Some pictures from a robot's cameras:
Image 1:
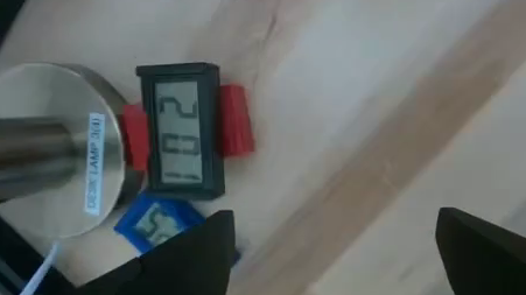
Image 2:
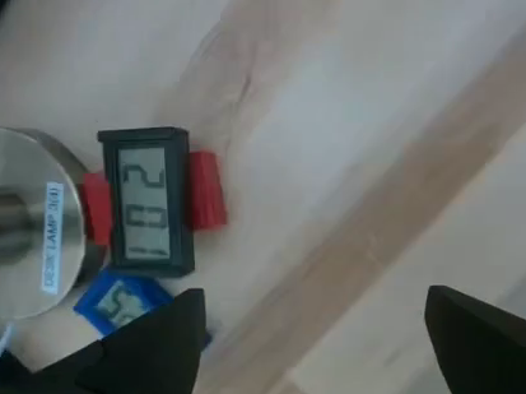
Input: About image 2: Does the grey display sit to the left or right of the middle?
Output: left
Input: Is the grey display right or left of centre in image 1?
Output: left
